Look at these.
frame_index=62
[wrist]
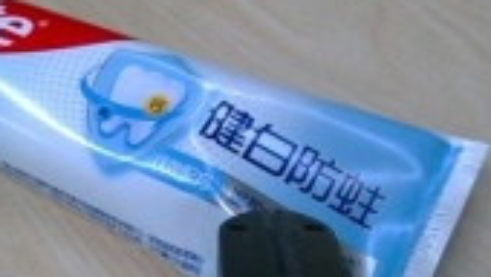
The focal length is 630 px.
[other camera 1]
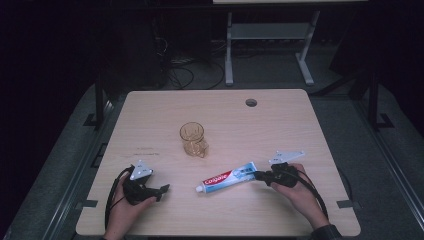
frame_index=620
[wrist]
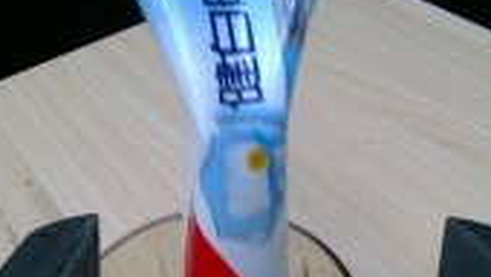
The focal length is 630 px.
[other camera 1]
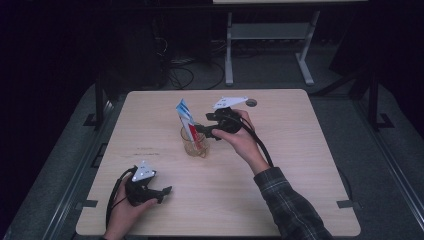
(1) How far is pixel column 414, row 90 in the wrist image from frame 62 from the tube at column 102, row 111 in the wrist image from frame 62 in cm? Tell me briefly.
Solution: About 8.1 centimetres.
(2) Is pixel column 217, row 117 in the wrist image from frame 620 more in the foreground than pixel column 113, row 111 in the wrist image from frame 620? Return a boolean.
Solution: True
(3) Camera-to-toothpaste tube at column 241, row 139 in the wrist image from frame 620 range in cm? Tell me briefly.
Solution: 13.5 centimetres, roughly.
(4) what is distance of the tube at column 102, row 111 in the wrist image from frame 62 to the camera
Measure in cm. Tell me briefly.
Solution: I'd estimate 14.3 centimetres.
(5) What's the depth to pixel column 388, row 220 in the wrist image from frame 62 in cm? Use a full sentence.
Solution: The camera is 13.2 centimetres from pixel column 388, row 220 in the wrist image from frame 62.
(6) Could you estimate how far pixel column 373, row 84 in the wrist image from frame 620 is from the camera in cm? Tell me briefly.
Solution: Depth: 40.3 centimetres.
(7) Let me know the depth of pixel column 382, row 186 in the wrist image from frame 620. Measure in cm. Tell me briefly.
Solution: About 33.2 centimetres.
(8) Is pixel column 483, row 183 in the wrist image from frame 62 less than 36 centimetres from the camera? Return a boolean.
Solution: True
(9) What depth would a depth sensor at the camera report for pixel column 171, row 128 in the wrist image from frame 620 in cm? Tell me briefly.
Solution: Estimated at 38.3 centimetres.
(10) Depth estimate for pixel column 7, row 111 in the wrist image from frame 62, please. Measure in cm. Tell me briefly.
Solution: I'd estimate 14.7 centimetres.
